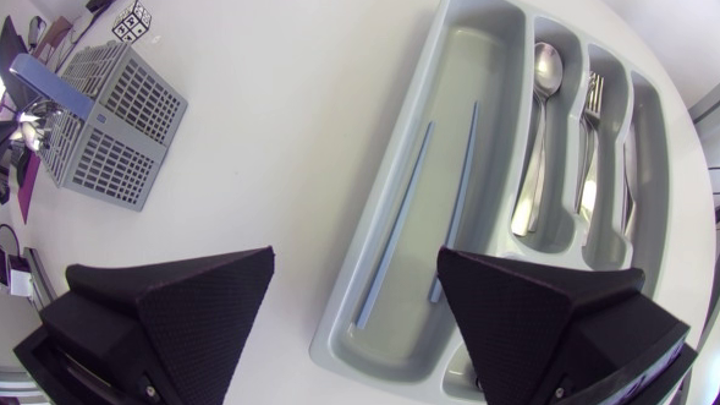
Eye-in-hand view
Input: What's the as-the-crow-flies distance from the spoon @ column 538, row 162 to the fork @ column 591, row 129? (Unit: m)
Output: 0.09
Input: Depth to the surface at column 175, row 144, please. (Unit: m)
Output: 0.26
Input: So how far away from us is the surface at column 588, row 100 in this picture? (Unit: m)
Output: 0.20
